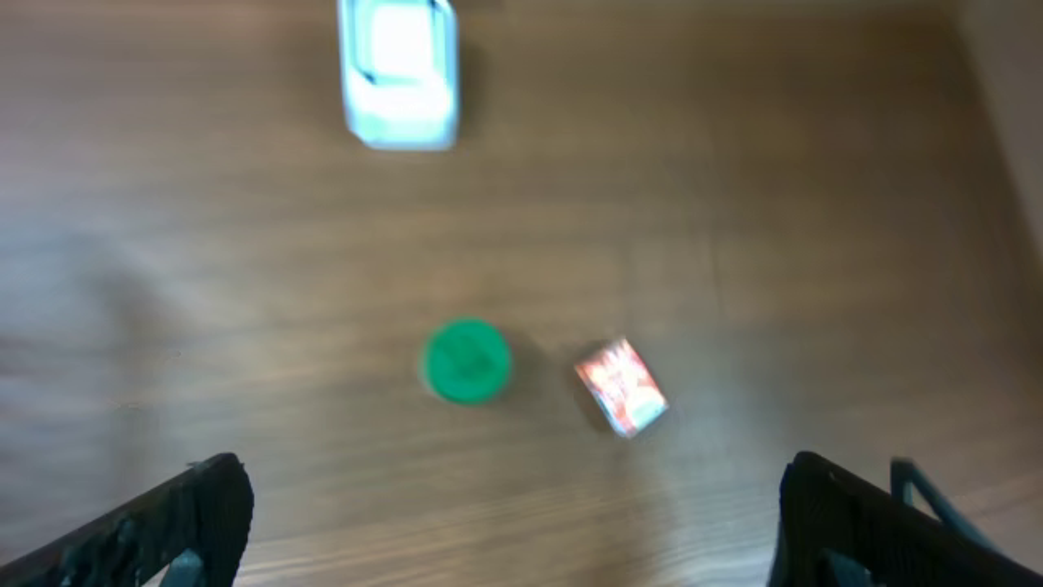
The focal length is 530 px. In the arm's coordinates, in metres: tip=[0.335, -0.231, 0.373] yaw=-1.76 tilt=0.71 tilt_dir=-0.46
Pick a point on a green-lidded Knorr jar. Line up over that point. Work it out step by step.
Green-lidded Knorr jar: pixel (465, 361)
Spot straight below the gripper: (421, 427)
Error right in the picture: about 0.028 m
Error up in the picture: about 0.052 m
Picture right, in the arm's axes = (cos(yaw), sin(yaw)) = (cos(-1.76), sin(-1.76)) = (-0.188, -0.982)
Picture up, in the arm's axes = (-sin(yaw), cos(yaw)) = (0.982, -0.188)
Move = error right * picture right + error up * picture up = 0.028 * (-0.188, -0.982) + 0.052 * (0.982, -0.188) = (0.046, -0.037) m
Target = tip + move = (0.335, -0.231) + (0.046, -0.037) = (0.381, -0.268) m
Distance to move = sqrt(0.046^2 + (-0.037)^2) = 0.059 m
Lined up before moving (within 0.02 m)? 0.059 >= 0.02, so no
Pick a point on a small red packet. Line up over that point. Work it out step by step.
Small red packet: pixel (613, 372)
Spot straight below the gripper: (421, 427)
Error right in the picture: about 0.170 m
Error up in the picture: about 0.051 m
Picture right, in the arm's axes = (cos(yaw), sin(yaw)) = (cos(-1.76), sin(-1.76)) = (-0.188, -0.982)
Picture up, in the arm's axes = (-sin(yaw), cos(yaw)) = (0.982, -0.188)
Move = error right * picture right + error up * picture up = 0.170 * (-0.188, -0.982) + 0.051 * (0.982, -0.188) = (0.018, -0.177) m
Target = tip + move = (0.335, -0.231) + (0.018, -0.177) = (0.353, -0.408) m
Distance to move = sqrt(0.018^2 + (-0.177)^2) = 0.178 m
Lined up before moving (within 0.02 m)? 0.178 >= 0.02, so no
